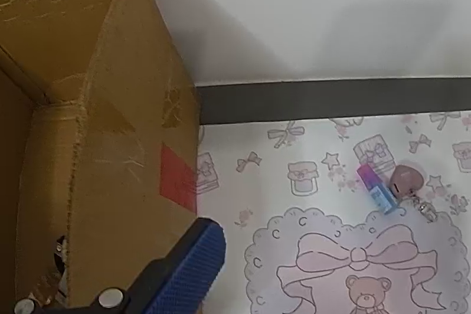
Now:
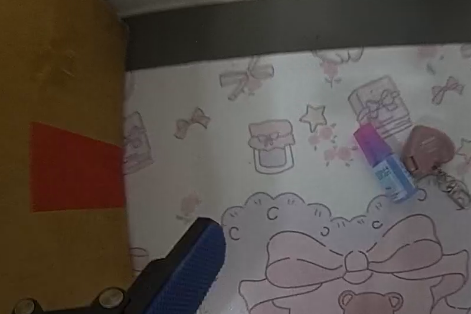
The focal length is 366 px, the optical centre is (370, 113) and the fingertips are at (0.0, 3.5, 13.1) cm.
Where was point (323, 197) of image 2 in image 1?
[336, 211]
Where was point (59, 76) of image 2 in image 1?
[173, 119]
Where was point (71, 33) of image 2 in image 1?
[177, 93]
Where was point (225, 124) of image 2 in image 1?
[271, 163]
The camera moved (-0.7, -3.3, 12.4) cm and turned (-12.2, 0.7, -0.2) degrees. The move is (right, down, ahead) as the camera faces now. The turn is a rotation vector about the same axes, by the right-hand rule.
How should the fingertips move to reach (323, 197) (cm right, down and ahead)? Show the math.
Same point in image 1: (336, 211)
Lens distortion: small
With the camera's turn undone = (336, 211) rotated by (12.2, -0.7, 0.2) degrees = (332, 131)
Parallax in y = 131 - 197 = -66 px
Pixels from centre = 131 - 113 = 18 px
Depth = (focal length * move down - pixels from centre * move ahead) / parallax = (366 * (-3.3) - 18 * 12.4) / (-66) = (-1207.8 - 223.2) / (-66) = -1431 / (-66) = 21.7 cm
Right of the camera: about -2.9 cm
Down from the camera: about 5.1 cm
From the fingertips = (right, down, depth) - fingertips = (-2.9, 5.1, 21.7) - (0.0, 3.5, 13.1) = (-2.9, 1.6, 8.6) cm
Would the fingertips close on that exact spot? no
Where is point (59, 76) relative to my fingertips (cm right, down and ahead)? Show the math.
Same point in image 1: (173, 119)
Lens distortion: too large to triangulate
Depth: about 14.3 cm
Right of the camera: about -16.8 cm
Down from the camera: about -2.0 cm
From the fingertips = (right, down, depth) - fingertips = (-16.8, -2.0, 14.3) - (0.0, 3.5, 13.1) = (-16.8, -5.5, 1.2) cm
Would the fingertips close on that exact spot? no
